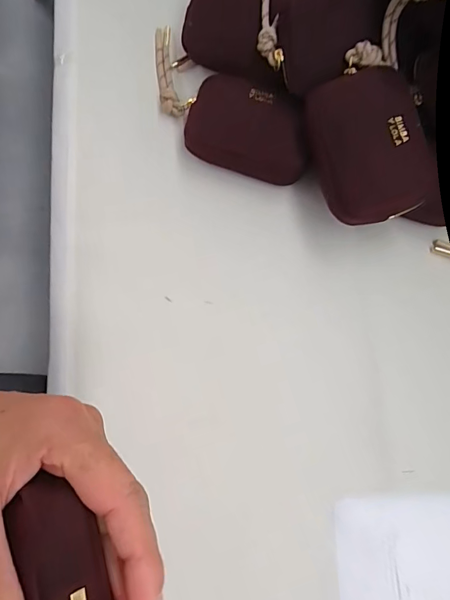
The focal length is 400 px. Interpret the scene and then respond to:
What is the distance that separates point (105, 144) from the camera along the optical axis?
0.374 meters

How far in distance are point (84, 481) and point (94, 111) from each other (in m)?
0.340

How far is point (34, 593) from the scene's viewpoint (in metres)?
0.129

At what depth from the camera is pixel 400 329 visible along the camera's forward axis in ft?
1.137

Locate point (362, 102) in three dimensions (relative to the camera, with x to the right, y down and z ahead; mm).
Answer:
(105, -151, 306)

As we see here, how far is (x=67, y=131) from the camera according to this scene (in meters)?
0.372

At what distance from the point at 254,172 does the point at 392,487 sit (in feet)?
0.919

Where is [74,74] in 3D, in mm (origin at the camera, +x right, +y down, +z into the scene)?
(-140, -210, 373)

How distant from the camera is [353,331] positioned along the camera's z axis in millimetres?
354

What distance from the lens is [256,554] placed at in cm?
32.1

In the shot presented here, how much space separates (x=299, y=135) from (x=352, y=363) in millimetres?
199

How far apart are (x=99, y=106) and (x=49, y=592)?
0.371 m

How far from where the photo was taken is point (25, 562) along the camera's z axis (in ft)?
0.432

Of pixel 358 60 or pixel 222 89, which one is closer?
pixel 358 60

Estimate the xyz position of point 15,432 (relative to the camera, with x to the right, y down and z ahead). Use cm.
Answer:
(-7.7, 4.9, 14.7)

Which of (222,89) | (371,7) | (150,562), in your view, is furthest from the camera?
(222,89)

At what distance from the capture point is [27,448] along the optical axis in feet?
0.472

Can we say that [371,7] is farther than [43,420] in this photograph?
Yes

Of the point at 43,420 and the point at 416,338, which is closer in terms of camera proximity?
the point at 43,420

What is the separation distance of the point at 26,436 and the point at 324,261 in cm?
27.8

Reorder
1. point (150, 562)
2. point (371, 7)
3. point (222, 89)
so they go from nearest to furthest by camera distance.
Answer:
point (150, 562), point (371, 7), point (222, 89)

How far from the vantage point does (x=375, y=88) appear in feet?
0.997

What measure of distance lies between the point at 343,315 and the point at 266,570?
21.7 centimetres
